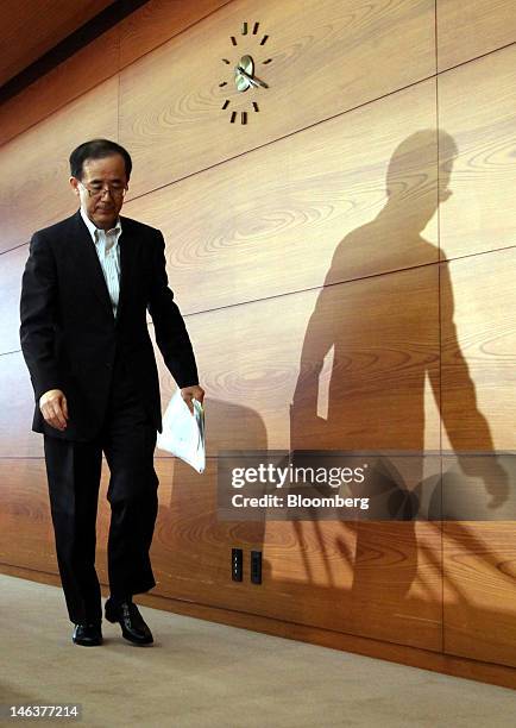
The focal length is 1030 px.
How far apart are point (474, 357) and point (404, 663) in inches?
31.0

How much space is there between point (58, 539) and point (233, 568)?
621 millimetres

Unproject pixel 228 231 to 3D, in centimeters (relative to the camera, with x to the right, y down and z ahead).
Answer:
(-10, -43, 336)

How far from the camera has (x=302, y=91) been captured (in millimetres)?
3086

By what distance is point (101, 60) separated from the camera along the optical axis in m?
4.20

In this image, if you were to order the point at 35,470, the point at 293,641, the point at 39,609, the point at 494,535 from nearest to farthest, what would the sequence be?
the point at 494,535 < the point at 293,641 < the point at 39,609 < the point at 35,470

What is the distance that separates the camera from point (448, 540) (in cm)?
248

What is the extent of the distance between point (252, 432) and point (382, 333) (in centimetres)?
64

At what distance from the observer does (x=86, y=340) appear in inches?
110

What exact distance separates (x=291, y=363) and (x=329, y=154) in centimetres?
62

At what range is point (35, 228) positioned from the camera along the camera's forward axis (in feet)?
15.2

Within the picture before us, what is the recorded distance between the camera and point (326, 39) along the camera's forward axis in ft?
9.86

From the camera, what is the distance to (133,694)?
2127mm

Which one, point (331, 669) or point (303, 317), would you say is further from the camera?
point (303, 317)

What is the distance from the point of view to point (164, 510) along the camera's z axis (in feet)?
11.7

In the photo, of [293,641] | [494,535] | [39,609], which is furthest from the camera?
[39,609]

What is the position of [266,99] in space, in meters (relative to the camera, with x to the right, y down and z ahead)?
(0.03, -0.83, 3.23)

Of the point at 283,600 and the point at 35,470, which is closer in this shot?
the point at 283,600

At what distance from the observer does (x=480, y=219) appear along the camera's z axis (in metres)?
2.46

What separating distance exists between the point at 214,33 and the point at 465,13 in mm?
1186

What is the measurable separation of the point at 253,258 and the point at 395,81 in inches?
29.4

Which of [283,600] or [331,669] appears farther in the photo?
[283,600]

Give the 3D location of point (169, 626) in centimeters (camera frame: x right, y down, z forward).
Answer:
(-27, 80, 315)
